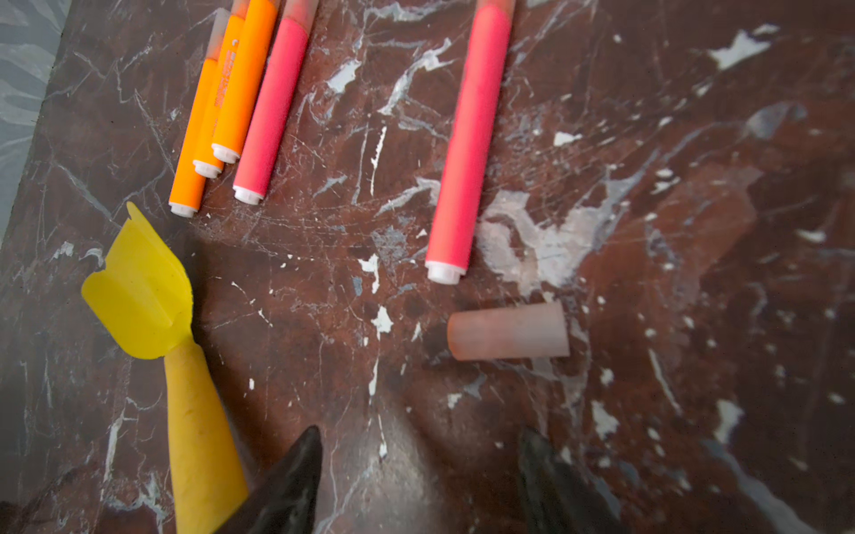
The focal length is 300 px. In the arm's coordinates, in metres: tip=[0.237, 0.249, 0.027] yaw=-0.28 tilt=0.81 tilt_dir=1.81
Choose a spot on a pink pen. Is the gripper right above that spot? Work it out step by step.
Pink pen: pixel (256, 163)
Spot straight below the gripper: (435, 426)
Gap right in the image ≈ -0.097 m
Gap up in the image ≈ 0.117 m
Image right, in the arm's axes = (cos(yaw), sin(yaw)) = (cos(-0.28), sin(-0.28)) = (0.961, -0.276)
Image up, in the arm's axes = (-sin(yaw), cos(yaw)) = (0.276, 0.961)
Move = gap right × image right + gap up × image up = -0.097 × (0.961, -0.276) + 0.117 × (0.276, 0.961) = (-0.061, 0.139) m
Target = tip + move = (0.237, 0.249) + (-0.061, 0.139) = (0.176, 0.388) m
Distance to move = √((-0.061)² + 0.139²) = 0.152 m
Lined up (within 0.02 m)? 0.152 ≥ 0.02, so no
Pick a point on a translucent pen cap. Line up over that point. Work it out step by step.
Translucent pen cap: pixel (221, 25)
Spot straight below the gripper: (435, 426)
Gap right in the image ≈ -0.143 m
Gap up in the image ≈ 0.223 m
Image right, in the arm's axes = (cos(yaw), sin(yaw)) = (cos(-0.28), sin(-0.28)) = (0.961, -0.276)
Image up, in the arm's axes = (-sin(yaw), cos(yaw)) = (0.276, 0.961)
Move = gap right × image right + gap up × image up = -0.143 × (0.961, -0.276) + 0.223 × (0.276, 0.961) = (-0.076, 0.254) m
Target = tip + move = (0.237, 0.249) + (-0.076, 0.254) = (0.161, 0.503) m
Distance to move = √((-0.076)² + 0.254²) = 0.265 m
Already lined up (within 0.02 m)? 0.265 ≥ 0.02, so no
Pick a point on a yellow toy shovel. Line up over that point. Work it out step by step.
Yellow toy shovel: pixel (138, 295)
Spot straight below the gripper: (435, 426)
Gap right in the image ≈ -0.202 m
Gap up in the image ≈ 0.055 m
Image right, in the arm's axes = (cos(yaw), sin(yaw)) = (cos(-0.28), sin(-0.28)) = (0.961, -0.276)
Image up, in the arm's axes = (-sin(yaw), cos(yaw)) = (0.276, 0.961)
Move = gap right × image right + gap up × image up = -0.202 × (0.961, -0.276) + 0.055 × (0.276, 0.961) = (-0.179, 0.109) m
Target = tip + move = (0.237, 0.249) + (-0.179, 0.109) = (0.058, 0.358) m
Distance to move = √((-0.179)² + 0.109²) = 0.210 m
Already lined up (within 0.02 m)? 0.210 ≥ 0.02, so no
